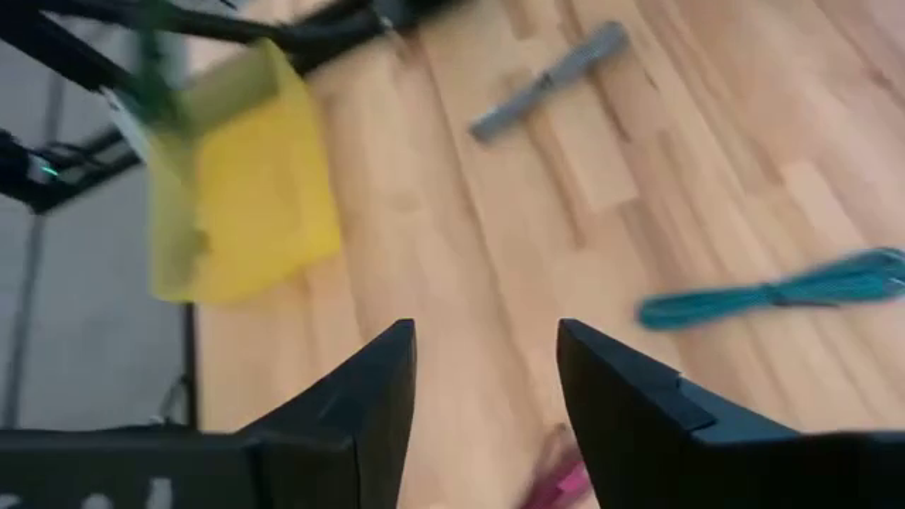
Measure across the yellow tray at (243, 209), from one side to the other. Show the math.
Real size ≈ 20.1 cm
Opposite edges: (152, 188), (325, 156)
Size in pixels = √((325 − 152)² + (188 − 156)²) = 176 px
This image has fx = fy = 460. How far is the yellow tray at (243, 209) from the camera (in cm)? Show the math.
Distance = focal length × real size ÷ size in pixels = 460 × 20.1 ÷ 176 = 52.5 cm
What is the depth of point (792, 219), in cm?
33.6
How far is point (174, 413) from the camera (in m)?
0.463
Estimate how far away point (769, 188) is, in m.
0.348
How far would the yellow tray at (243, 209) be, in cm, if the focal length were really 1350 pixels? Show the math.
Distance = focal length × real size ÷ size in pixels = 1350 × 20.1 ÷ 176 = 154.2 cm
